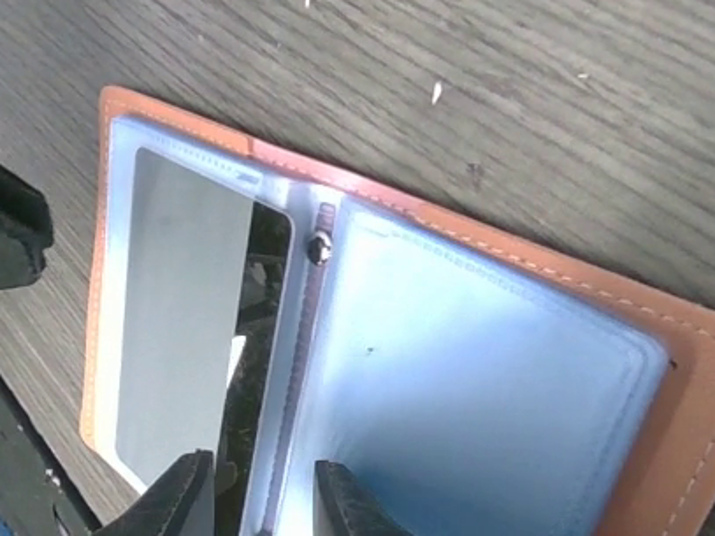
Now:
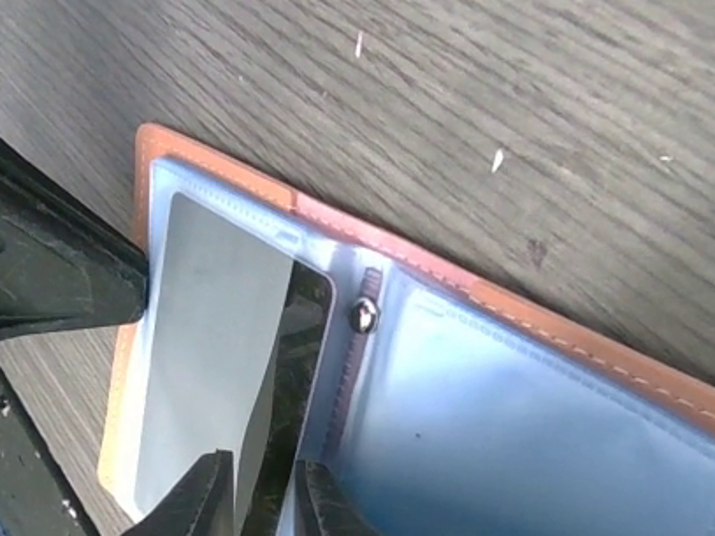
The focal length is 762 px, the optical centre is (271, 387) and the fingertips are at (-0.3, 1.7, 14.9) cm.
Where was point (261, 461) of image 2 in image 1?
[232, 396]
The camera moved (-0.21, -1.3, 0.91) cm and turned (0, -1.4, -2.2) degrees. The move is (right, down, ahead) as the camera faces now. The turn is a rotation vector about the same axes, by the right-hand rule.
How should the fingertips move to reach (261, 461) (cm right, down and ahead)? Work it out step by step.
Same point in image 1: (232, 396)
Lens distortion: small
With the camera's turn undone = (232, 396) rotated by (0, 1.4, 2.2) degrees = (250, 395)
Parallax in y = 395 - 461 = -66 px
Pixels from centre = 395 - 387 = 8 px
Depth = (focal length · move down - pixels from centre · move ahead) / parallax = (762 · (-1.3) - 8 · 0.91) / (-66) = (-990.6 - 7.28) / (-66) = -997.88 / (-66) = 15.1 cm
Right of the camera = (x - centre x) · depth / focal length = (261 - 271) · 15.1 / 762 = -0.2 cm
Down from the camera = (y - centre y) · depth / focal length = (461 - 387) · 15.1 / 762 = 1.5 cm
Offset = (right, down, depth) - fingertips = (-0.2, 1.5, 15.1) - (-0.3, 1.7, 14.9) = (0.1, -0.2, 0.2) cm
Would closing now pinch that exact spot? yes
